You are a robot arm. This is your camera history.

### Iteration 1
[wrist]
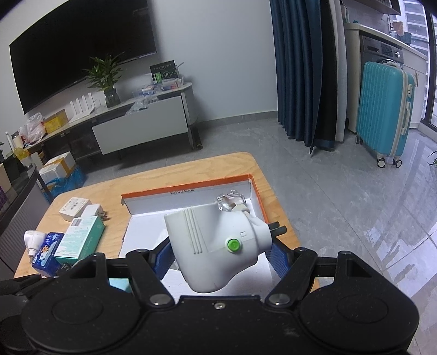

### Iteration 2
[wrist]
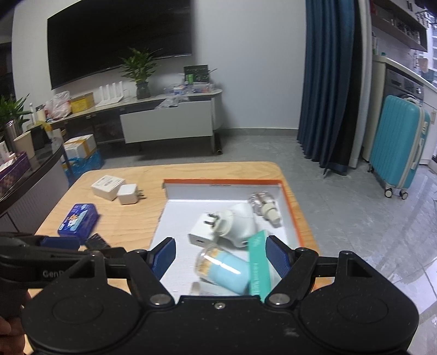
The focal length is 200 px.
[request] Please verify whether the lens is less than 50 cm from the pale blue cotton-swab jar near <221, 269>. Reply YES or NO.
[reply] YES.
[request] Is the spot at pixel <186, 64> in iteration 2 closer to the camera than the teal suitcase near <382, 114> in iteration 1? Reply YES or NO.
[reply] NO.
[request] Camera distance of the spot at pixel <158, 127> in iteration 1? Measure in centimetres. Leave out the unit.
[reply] 112.5
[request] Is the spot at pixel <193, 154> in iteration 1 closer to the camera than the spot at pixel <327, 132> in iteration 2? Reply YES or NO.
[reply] NO.
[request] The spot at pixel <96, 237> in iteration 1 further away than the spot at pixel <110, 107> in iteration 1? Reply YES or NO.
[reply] NO.
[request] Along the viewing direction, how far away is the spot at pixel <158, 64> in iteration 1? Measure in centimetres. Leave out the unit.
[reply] 119.2
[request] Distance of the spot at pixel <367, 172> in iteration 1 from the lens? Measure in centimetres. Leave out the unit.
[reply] 92.9
